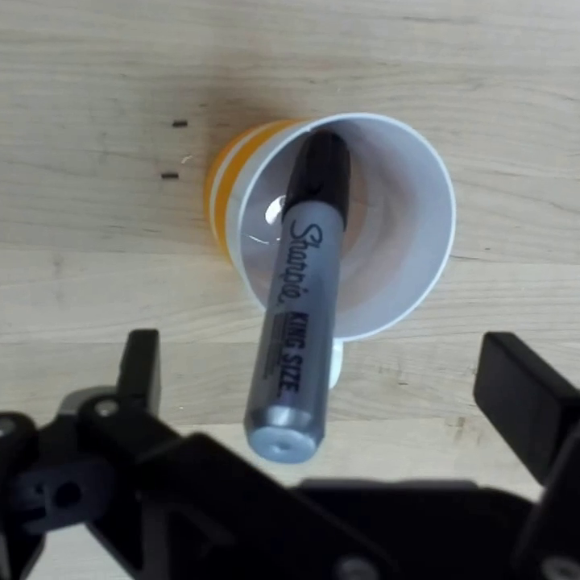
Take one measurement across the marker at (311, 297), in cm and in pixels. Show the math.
True size ≈ 2.0 cm
Edges: (269, 291), (337, 301)
Apparent size = √((337 − 269)² + (301 − 291)²) = 69 px
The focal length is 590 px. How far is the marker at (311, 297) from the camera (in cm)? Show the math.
Distance from the camera = focal length × true size ÷ apparent size = 590 × 2.0 ÷ 69 = 17.1 cm
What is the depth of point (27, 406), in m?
0.268
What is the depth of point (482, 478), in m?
0.326
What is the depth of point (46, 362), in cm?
26.4
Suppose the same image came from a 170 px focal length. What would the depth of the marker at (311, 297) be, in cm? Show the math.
Distance from the camera = focal length × true size ÷ apparent size = 170 × 2.0 ÷ 69 = 4.9 cm
